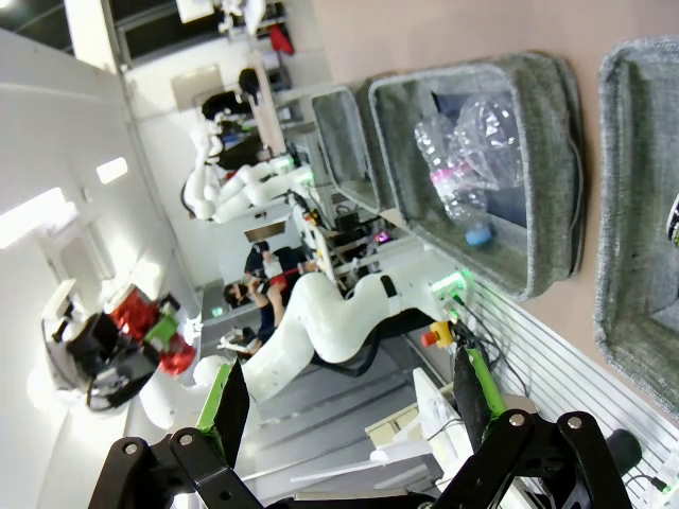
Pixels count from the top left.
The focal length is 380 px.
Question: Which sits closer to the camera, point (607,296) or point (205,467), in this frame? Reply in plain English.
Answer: Pretty sure it's point (205,467).

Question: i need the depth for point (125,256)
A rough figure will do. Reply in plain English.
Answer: 382 cm from the camera.

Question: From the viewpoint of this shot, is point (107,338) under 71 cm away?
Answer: yes

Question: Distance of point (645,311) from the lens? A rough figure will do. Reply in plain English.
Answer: Roughly 25 cm.

